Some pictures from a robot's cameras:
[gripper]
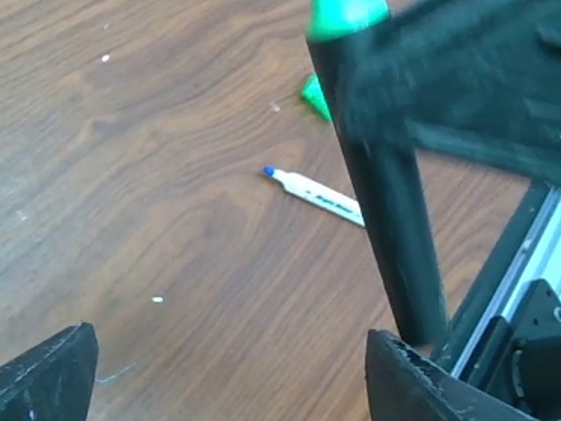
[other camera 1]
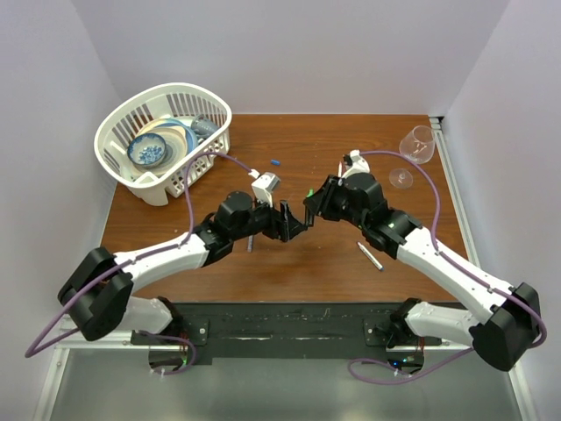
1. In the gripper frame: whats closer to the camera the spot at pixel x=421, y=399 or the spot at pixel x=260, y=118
the spot at pixel x=421, y=399
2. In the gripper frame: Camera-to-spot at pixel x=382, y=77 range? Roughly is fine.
4in
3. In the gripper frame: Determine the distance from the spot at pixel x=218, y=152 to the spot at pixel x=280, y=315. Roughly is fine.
4in
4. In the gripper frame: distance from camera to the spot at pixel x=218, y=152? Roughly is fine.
14in
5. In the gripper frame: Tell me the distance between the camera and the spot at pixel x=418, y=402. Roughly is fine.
4in
